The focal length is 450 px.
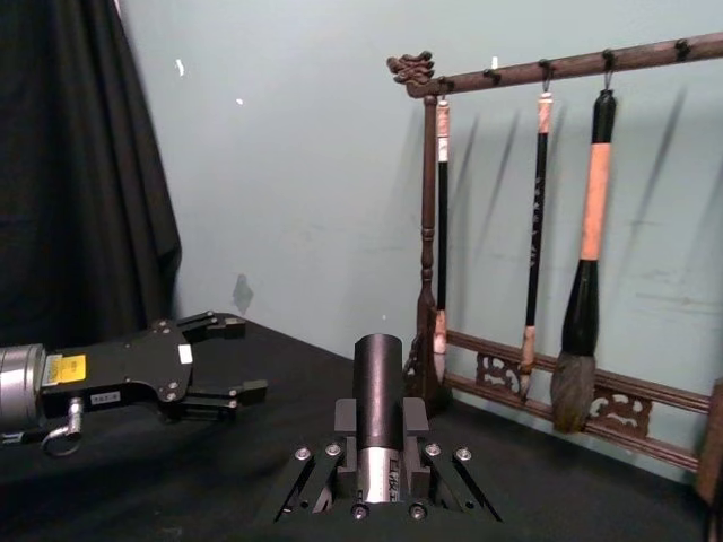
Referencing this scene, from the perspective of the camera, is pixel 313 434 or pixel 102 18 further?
pixel 102 18

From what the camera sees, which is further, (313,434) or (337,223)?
(337,223)

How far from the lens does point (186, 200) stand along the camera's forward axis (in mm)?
874

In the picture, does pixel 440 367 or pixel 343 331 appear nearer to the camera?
pixel 440 367

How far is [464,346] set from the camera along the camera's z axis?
1.375ft

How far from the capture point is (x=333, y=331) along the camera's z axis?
64.6 cm

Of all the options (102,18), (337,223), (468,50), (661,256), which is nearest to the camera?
(661,256)

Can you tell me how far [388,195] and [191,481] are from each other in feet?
1.18

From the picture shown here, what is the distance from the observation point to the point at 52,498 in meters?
0.38

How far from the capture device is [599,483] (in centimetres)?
37.0

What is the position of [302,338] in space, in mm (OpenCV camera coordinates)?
(-89, 105, 699)

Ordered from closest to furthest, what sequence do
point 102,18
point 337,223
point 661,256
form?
point 661,256
point 337,223
point 102,18

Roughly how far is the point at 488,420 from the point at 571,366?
0.529 feet

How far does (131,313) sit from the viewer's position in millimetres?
873

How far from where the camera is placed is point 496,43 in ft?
1.33

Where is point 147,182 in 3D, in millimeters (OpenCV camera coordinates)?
(-425, -179, 889)

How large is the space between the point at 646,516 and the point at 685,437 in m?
0.07

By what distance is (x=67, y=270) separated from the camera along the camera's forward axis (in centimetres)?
81.2

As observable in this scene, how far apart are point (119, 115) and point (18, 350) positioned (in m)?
0.68

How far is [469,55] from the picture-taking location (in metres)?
0.43

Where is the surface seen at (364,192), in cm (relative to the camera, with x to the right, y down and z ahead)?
(0.7, -9.8, 55.5)

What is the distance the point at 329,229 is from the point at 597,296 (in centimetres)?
36.9

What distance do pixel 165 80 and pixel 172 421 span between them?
73.7 cm
